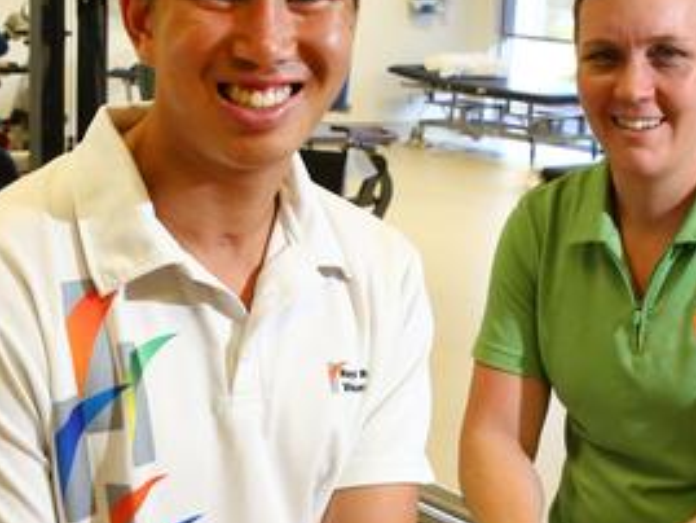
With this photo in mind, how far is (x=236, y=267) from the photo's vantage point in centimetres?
119

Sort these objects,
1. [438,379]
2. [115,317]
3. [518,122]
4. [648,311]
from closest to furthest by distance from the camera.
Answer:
[115,317] → [648,311] → [438,379] → [518,122]

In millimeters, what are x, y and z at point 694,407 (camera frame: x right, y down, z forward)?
(361, 152, 1581)

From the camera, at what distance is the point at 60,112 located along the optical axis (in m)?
5.87

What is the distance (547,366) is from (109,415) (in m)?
0.74

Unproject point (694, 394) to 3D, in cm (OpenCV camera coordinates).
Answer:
(36, 14, 158)

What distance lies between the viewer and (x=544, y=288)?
1714mm

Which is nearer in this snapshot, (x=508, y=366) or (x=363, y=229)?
(x=363, y=229)

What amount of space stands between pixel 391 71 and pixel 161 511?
40.2 ft

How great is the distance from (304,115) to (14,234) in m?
0.23

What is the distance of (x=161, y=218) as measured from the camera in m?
1.17

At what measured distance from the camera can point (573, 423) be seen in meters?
1.73

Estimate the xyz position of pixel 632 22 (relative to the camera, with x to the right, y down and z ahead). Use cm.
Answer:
(29, -24, 157)

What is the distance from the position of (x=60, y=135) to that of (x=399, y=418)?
4862 millimetres

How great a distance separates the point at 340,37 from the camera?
1.17 meters

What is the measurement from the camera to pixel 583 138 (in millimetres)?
12277

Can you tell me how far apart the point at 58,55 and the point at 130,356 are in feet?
16.1

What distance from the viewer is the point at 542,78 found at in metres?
13.5

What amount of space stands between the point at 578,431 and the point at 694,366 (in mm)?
200

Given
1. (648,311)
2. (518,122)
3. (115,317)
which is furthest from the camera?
(518,122)

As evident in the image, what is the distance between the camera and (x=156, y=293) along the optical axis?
1.13m

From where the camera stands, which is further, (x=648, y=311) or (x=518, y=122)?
(x=518, y=122)

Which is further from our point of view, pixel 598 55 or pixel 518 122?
pixel 518 122
